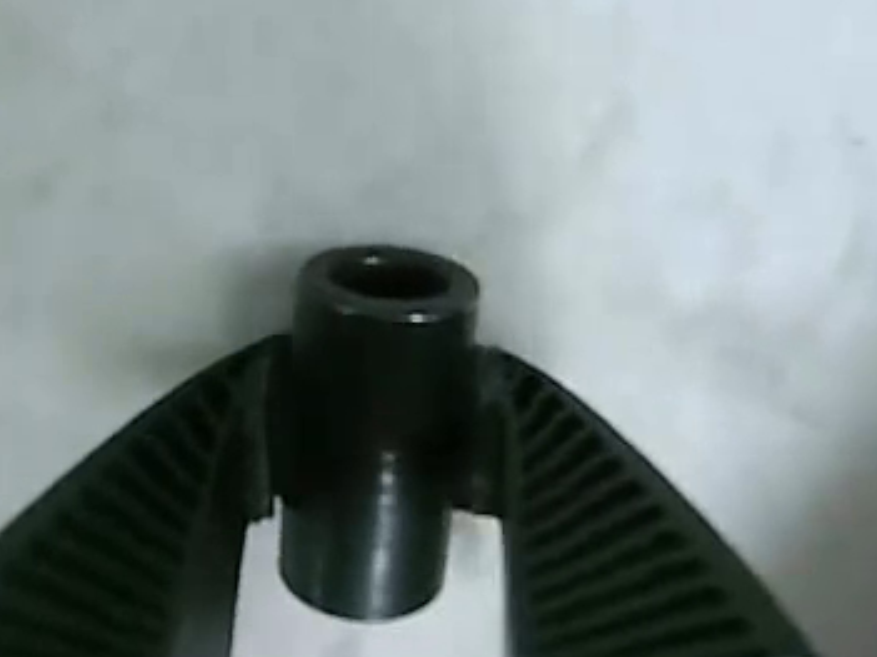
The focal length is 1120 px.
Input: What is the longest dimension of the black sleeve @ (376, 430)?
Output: 4.2 cm.
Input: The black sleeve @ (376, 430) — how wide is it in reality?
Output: 2.1 cm.
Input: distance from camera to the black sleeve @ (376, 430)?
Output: 11.8 cm.
